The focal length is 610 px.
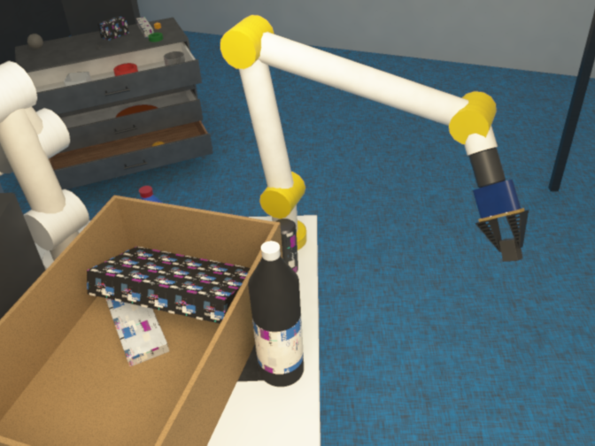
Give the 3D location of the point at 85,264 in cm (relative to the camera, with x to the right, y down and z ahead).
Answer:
(-45.6, 8.8, 128.7)

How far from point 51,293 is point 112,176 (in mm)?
1629

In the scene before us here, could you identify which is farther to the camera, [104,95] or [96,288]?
[104,95]

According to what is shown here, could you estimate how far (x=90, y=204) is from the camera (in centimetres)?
281.4

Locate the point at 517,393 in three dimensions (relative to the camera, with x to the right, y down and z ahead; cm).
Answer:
(68.7, 53.3, 192.4)

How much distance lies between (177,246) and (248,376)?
1.246 feet

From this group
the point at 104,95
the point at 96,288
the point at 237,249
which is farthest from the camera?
the point at 104,95

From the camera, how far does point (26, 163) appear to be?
123.6cm

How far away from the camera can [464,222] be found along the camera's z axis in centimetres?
259.6

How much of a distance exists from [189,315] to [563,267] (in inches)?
66.87

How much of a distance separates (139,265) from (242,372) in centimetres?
32.7

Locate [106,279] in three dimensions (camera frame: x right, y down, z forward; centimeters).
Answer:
(-38.9, 11.5, 122.3)

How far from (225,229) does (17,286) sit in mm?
436

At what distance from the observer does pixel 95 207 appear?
2796 mm

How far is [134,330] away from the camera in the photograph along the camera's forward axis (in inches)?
48.55

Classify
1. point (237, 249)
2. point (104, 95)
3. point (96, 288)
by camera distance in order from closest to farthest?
point (96, 288)
point (237, 249)
point (104, 95)

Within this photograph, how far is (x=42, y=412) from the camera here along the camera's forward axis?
1115mm

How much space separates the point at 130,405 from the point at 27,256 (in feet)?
1.279

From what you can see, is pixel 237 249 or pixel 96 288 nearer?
pixel 96 288

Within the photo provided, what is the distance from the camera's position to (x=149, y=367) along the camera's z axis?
1.189 meters

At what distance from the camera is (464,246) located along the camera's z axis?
2.476 m

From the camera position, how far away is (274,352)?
1.082 m
